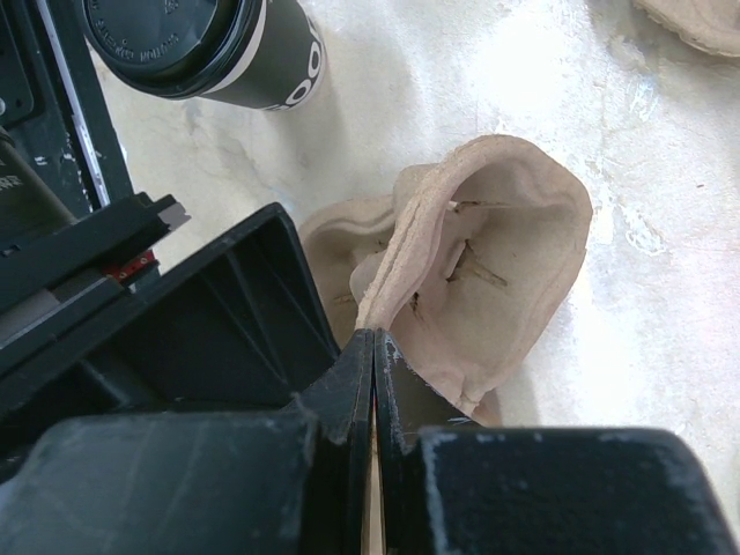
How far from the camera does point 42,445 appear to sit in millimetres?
34

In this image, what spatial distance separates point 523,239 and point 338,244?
0.10 m

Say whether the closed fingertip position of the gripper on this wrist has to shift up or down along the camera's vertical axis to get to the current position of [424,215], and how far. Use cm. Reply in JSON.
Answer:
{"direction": "up", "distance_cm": 3.9}

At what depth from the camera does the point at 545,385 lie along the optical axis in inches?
11.12

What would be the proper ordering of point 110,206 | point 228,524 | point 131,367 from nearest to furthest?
1. point 228,524
2. point 131,367
3. point 110,206

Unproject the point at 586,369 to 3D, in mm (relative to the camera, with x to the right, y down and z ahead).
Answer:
(126, 51, 274)

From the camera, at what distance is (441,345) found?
0.20 metres

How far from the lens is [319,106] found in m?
0.29

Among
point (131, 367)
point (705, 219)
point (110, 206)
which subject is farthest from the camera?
point (705, 219)

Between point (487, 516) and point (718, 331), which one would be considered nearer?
point (487, 516)

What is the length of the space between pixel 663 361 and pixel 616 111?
0.14 meters

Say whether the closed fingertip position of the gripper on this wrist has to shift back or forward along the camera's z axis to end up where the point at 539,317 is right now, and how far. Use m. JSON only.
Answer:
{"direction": "forward", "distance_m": 0.046}

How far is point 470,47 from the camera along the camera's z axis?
0.866 feet

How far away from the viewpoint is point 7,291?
0.345 ft

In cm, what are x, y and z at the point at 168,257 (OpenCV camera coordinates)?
(-16.2, -2.1, 34.7)

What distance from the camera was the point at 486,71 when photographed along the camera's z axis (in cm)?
26.4

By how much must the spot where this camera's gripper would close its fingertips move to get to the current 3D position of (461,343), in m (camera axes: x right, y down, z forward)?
(0.038, 0.009, 0.055)

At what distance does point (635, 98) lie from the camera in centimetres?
24.5

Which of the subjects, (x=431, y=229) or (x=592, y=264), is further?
(x=592, y=264)

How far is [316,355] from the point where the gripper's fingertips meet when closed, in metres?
0.02

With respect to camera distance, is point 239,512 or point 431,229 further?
point 431,229

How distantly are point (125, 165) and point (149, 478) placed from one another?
0.38 meters

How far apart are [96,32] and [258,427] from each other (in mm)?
233

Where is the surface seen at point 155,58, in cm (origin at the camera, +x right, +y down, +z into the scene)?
(-9.4, -9.5, 18.8)

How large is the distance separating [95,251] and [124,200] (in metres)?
0.02

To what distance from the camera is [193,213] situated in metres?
0.33

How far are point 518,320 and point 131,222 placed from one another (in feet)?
0.50
